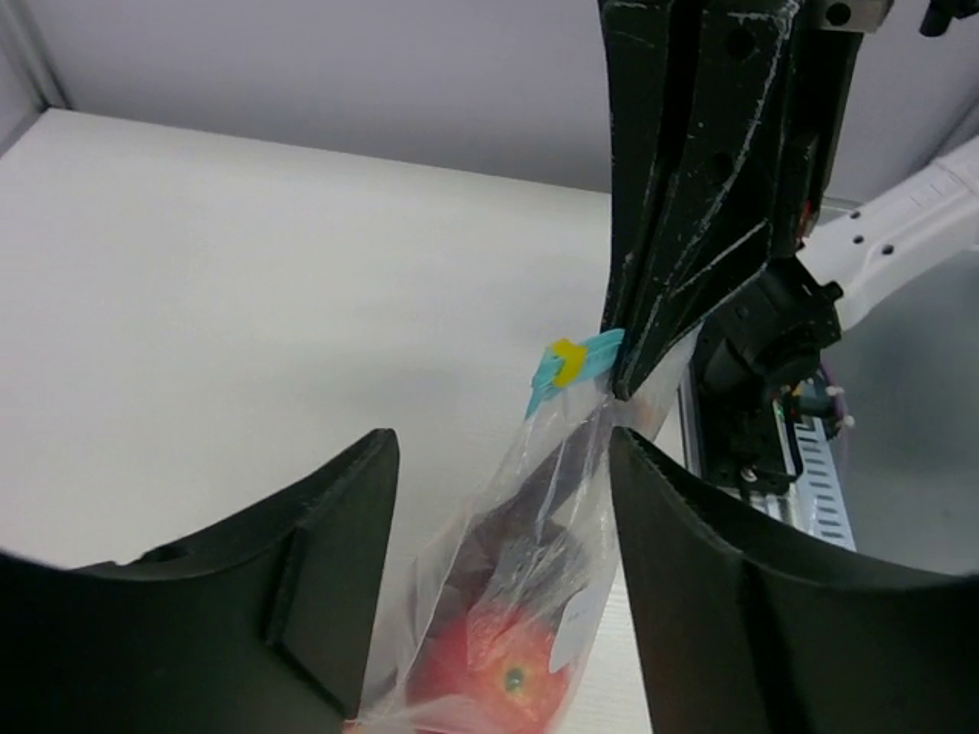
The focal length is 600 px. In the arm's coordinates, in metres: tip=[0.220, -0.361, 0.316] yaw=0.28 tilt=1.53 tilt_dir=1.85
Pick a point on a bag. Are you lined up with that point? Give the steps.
Bag: pixel (528, 566)
Going straight down, the gripper lands at: (484, 563)
Gap right in the image ≈ 0.017 m
Gap up in the image ≈ 0.000 m
Image right, in the arm's axes = (cos(yaw), sin(yaw)) = (cos(0.28), sin(0.28)) = (0.961, 0.276)
Image up, in the arm's axes = (-sin(yaw), cos(yaw)) = (-0.276, 0.961)
Move = gap right × image right + gap up × image up = 0.017 × (0.961, 0.276) + 0.000 × (-0.276, 0.961) = (0.016, 0.005) m
New position = tip + move = (0.220, -0.361) + (0.016, 0.005) = (0.236, -0.356) m
Length of the move = √(0.016² + 0.005²) = 0.017 m
Lined up (within 0.02 m)? 0.017 < 0.02, so yes
